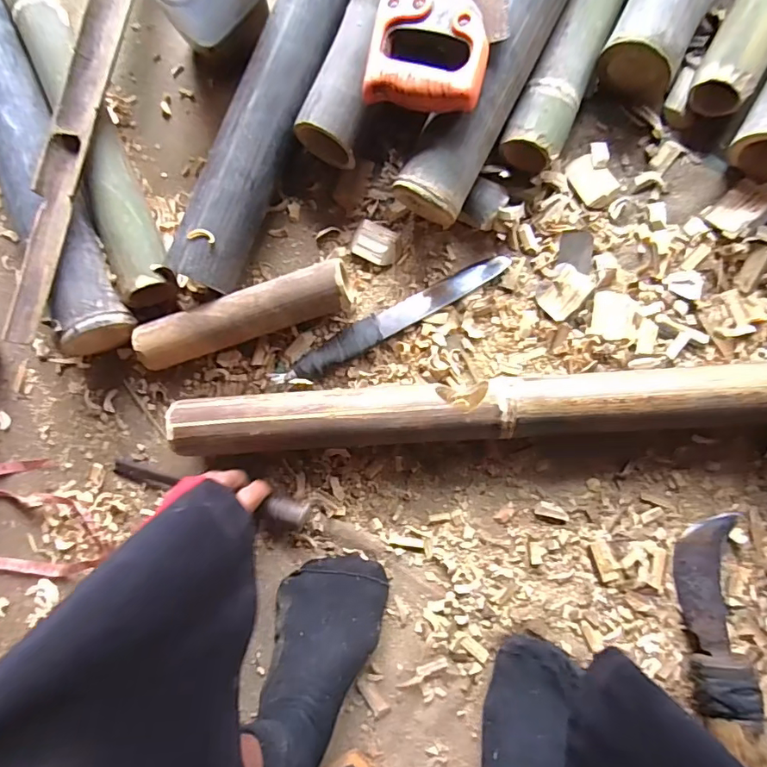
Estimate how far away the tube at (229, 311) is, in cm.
54.6
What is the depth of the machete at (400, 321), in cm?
53.9
